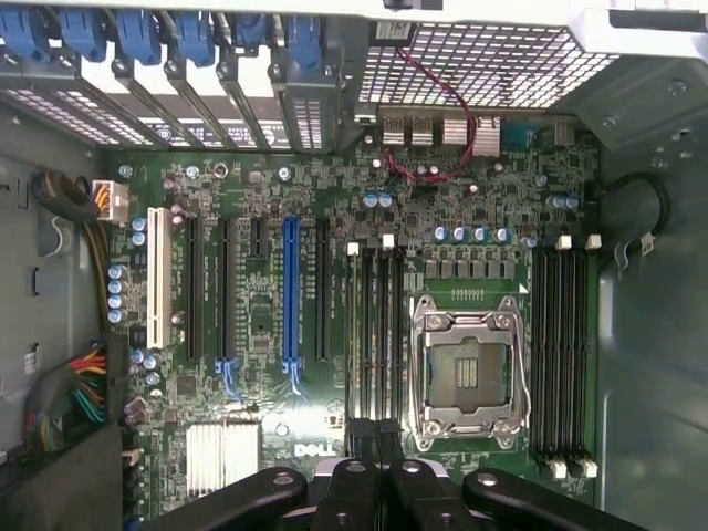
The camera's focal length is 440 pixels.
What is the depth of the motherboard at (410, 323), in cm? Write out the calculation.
Actual size: about 30.8 cm
Opposite edges: (127, 334), (593, 317)
Apparent size = sqrt((593 - 127)^2 + (334 - 317)^2) = 466 px
Depth = focal length * actual size / apparent size = 440 * 30.8 / 466 = 29.1 cm
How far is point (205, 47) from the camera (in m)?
0.161
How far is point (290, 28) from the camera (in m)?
0.160
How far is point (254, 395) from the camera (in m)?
0.282
